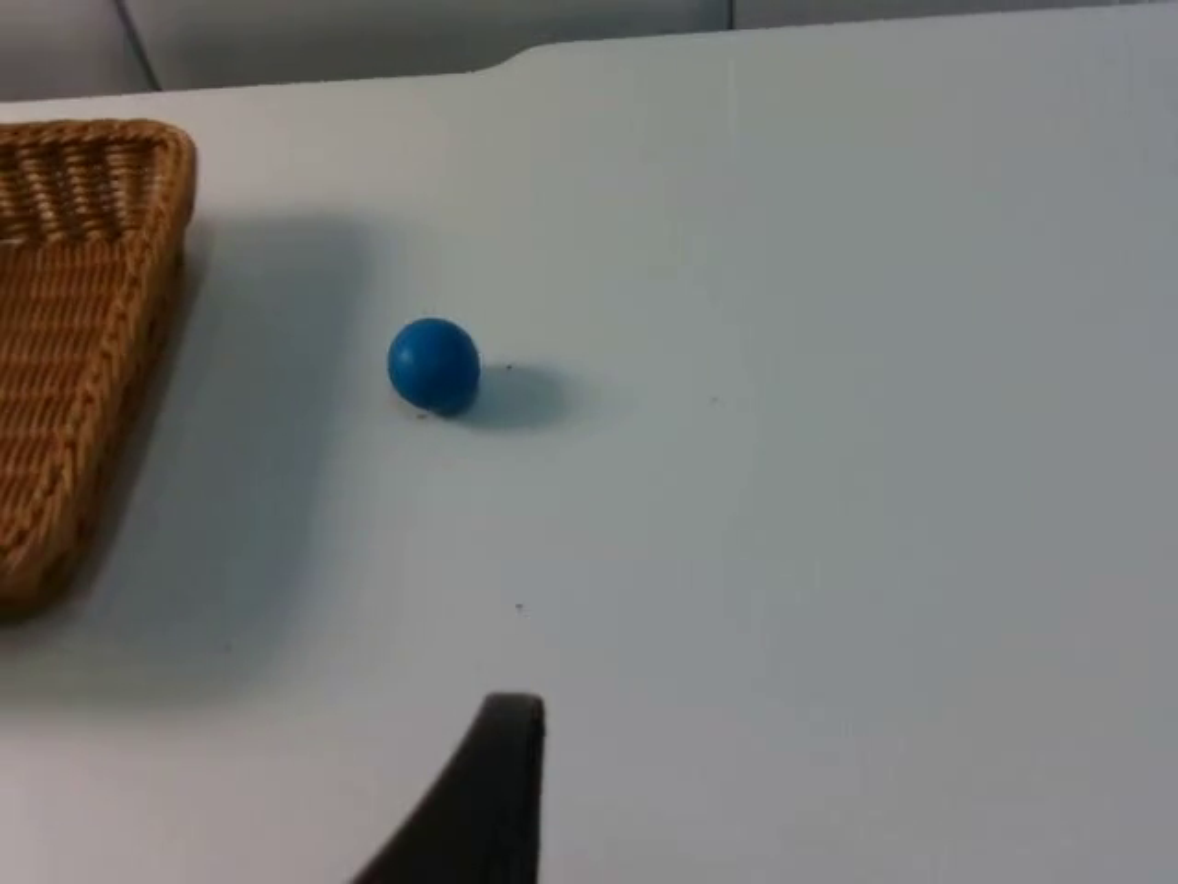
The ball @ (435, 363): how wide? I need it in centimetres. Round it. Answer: 4 centimetres
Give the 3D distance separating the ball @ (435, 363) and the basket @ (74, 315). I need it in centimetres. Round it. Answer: 20 centimetres
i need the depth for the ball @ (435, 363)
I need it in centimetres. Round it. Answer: 50 centimetres
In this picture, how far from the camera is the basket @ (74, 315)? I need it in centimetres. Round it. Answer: 57 centimetres
